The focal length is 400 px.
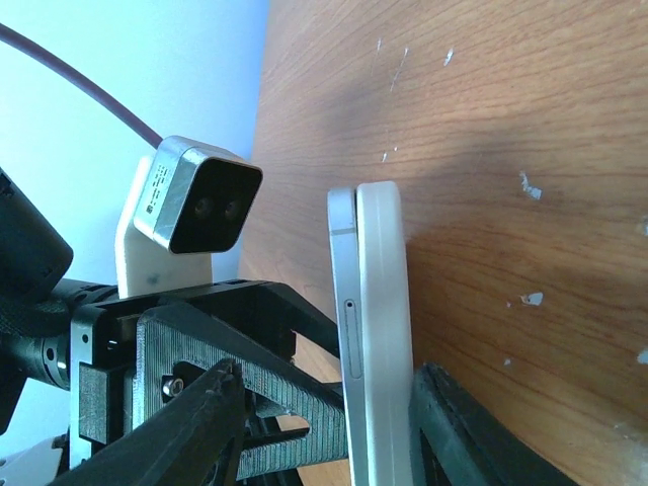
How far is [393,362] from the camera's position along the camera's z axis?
3.56 inches

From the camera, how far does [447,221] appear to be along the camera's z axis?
14.6cm

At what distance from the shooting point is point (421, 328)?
0.156 m

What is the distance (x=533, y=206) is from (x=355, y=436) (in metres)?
0.079

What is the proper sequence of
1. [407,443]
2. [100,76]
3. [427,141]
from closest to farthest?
[407,443], [427,141], [100,76]

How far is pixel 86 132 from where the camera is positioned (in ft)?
1.728

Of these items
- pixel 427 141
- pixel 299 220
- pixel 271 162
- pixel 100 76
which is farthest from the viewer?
pixel 100 76

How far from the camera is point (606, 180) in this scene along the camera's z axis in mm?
92

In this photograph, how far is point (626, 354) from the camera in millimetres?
86

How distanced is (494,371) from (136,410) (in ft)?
0.389

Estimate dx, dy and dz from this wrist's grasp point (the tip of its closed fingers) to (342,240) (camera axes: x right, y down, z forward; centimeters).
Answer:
(0.3, -3.3, 0.6)

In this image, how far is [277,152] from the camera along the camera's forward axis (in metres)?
0.395

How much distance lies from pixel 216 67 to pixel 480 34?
51.0cm

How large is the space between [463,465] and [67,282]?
0.219 meters

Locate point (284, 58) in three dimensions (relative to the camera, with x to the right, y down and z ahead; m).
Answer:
(-0.040, -0.185, 0.399)

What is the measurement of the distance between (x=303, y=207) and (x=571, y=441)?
238 mm

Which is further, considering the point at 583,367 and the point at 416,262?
the point at 416,262

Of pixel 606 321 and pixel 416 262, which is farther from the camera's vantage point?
pixel 416 262

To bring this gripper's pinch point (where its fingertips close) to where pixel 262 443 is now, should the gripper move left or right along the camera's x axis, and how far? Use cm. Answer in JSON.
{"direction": "left", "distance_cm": 2.2}

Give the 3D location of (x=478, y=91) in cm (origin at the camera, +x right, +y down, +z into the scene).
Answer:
(5.3, -5.1, 13.5)

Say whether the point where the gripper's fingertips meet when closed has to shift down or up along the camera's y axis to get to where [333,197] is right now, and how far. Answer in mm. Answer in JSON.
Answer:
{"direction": "up", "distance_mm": 44}

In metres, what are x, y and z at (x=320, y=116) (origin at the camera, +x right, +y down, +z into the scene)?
(-0.002, -0.089, 0.285)

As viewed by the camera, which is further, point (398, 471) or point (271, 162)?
point (271, 162)

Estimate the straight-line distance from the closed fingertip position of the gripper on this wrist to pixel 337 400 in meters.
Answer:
0.034

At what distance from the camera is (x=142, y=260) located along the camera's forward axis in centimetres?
16.6

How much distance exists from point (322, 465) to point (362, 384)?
17.2cm

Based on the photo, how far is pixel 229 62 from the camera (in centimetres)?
57.1
